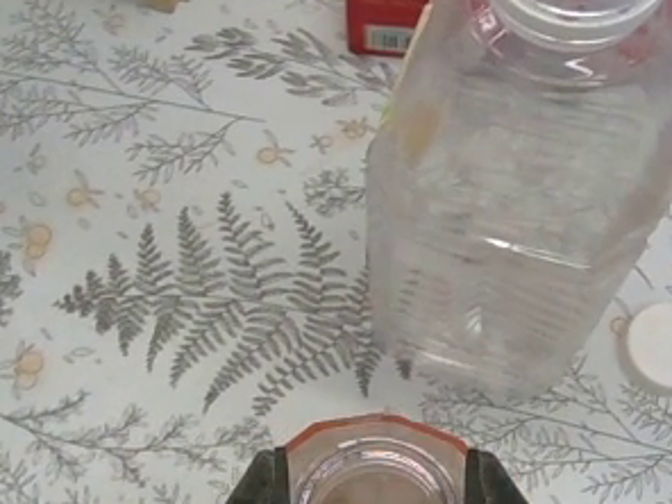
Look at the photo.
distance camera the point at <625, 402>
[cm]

36.5

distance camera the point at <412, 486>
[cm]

16.1

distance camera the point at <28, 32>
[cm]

45.7

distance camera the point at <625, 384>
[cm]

36.8

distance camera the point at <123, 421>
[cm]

37.1

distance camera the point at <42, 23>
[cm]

45.9

